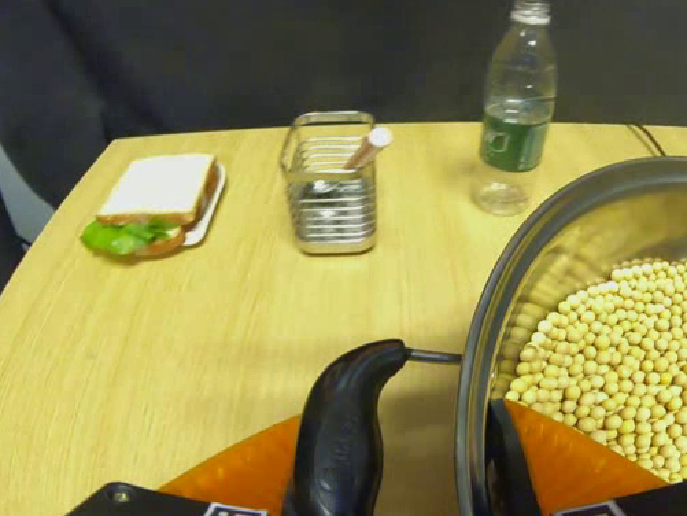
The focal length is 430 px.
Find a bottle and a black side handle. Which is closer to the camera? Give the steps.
Bottle: pixel (523, 65), depth ~ 34.3 cm
Black side handle: pixel (340, 417), depth ~ 10.4 cm
Comparison: 10.4 < 34.3
Answer: black side handle
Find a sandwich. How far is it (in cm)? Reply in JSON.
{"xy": [158, 198], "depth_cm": 37.8}
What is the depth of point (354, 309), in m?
0.342
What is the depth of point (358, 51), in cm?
59.0
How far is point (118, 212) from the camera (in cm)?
35.6
